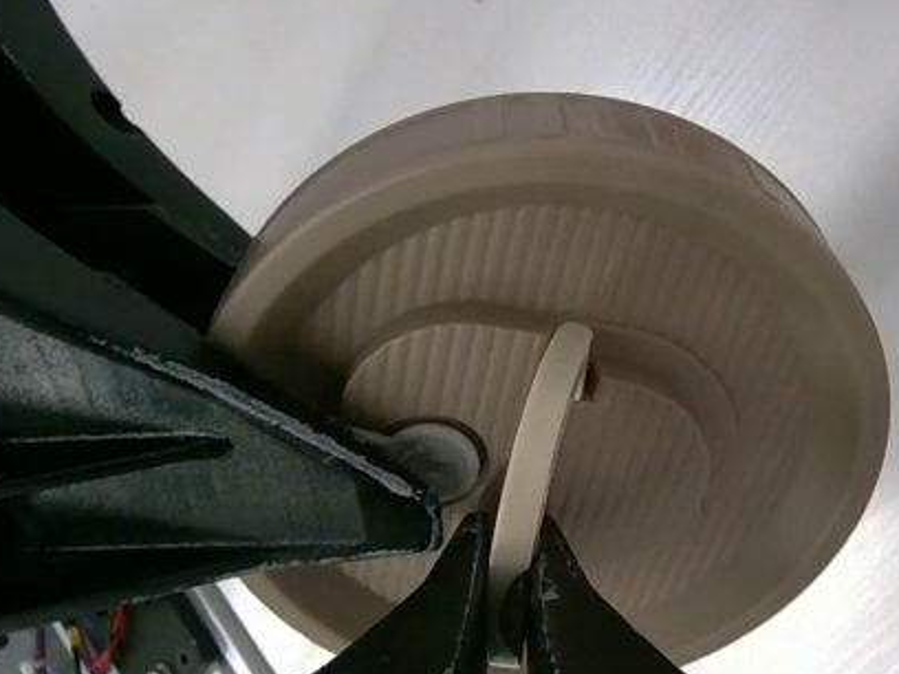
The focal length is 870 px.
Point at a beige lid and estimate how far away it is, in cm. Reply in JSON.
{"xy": [406, 291], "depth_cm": 12.5}
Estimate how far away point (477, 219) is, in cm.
11.8
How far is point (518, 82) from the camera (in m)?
0.318
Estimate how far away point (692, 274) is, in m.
0.123
